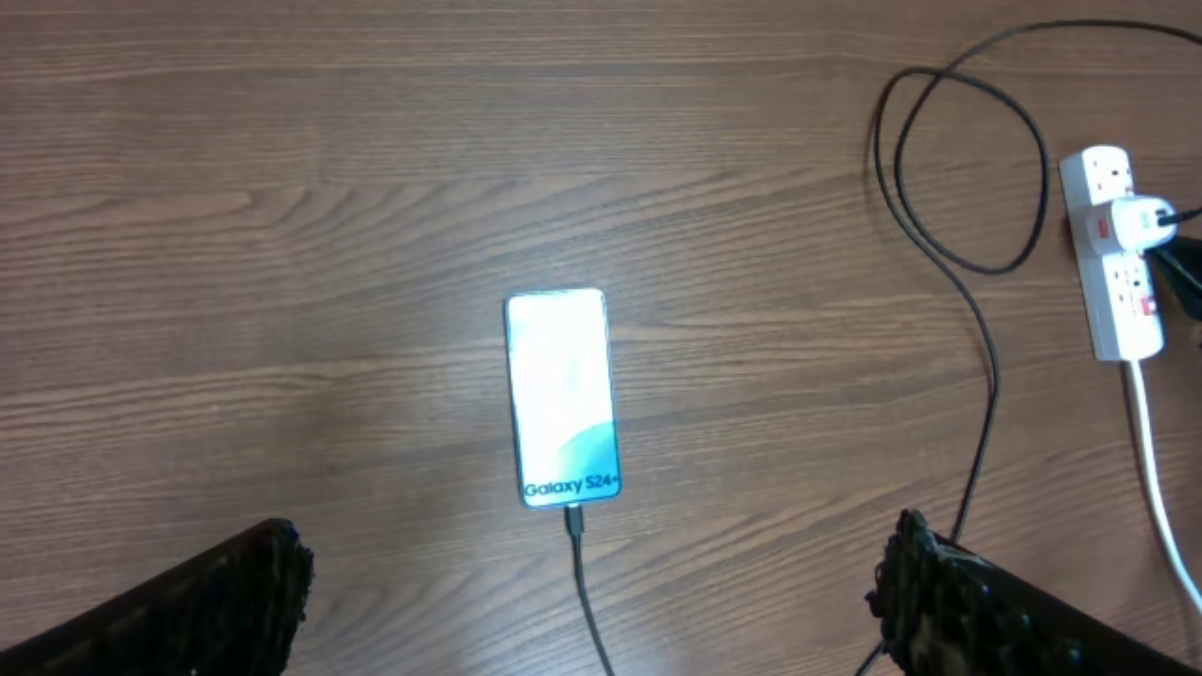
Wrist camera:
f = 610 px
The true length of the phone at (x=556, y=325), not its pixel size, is 15.7 cm.
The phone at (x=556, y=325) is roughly 7.3 cm across.
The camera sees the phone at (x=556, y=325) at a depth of 45.6 cm.
